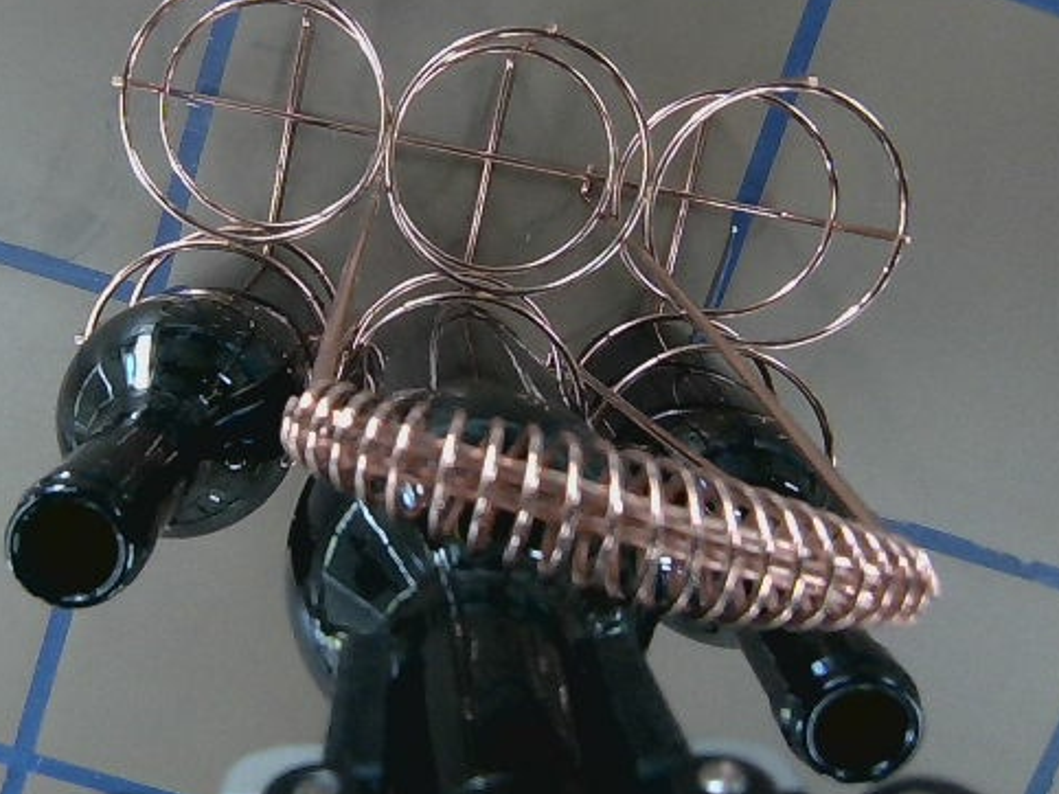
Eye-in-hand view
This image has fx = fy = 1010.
### With respect to the held bottle at (430, 608), what is the relative position of the coiled handle at (606, 498) along the camera's left/right, up/down and forward/back axes? Round it.
right by 2 centimetres, up by 2 centimetres and back by 1 centimetre

### Given a maximum jaw aperture of 3 centimetres, is the coiled handle too wide to be grasped between the jaws? Yes or no?
no

